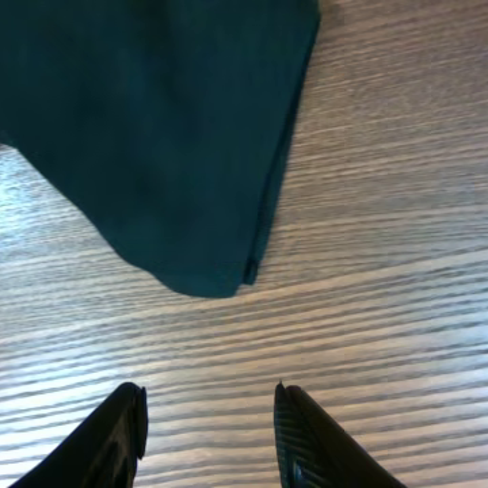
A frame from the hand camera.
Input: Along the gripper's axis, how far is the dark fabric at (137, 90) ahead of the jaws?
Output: Along the gripper's pointing direction, the dark fabric at (137, 90) lies ahead of the fingertips by 10.8 cm.
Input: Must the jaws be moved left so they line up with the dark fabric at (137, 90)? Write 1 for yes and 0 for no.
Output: 1
